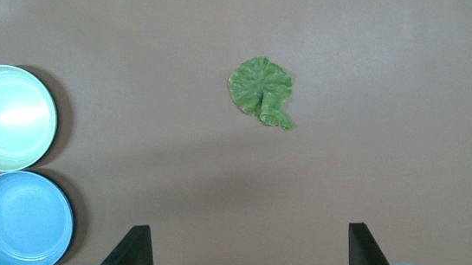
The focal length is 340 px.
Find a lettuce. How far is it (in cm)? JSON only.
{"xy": [261, 92], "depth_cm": 61.5}
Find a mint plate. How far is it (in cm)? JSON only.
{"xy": [20, 119], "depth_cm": 63.4}
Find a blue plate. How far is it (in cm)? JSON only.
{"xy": [28, 220], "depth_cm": 64.2}
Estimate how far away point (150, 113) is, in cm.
62.9
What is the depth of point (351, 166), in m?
0.617
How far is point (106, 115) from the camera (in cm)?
63.3
